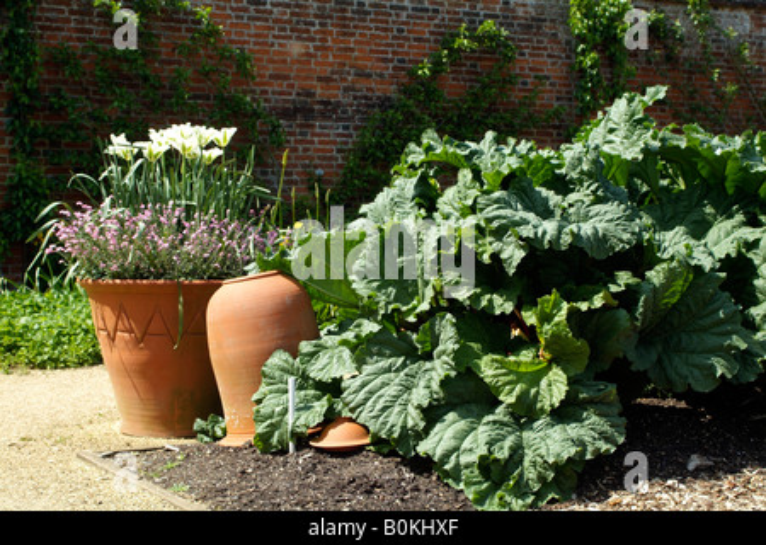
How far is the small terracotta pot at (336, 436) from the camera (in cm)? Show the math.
Edges: (309, 441), (370, 438)
True size ≈ 23.7 cm
Size in pixels = √((370 − 309)² + (441 − 438)²) = 61 px
Focal length ≈ 870 px
Depth = focal length × true size / size in pixels = 870 × 23.7 / 61 = 338.0 cm
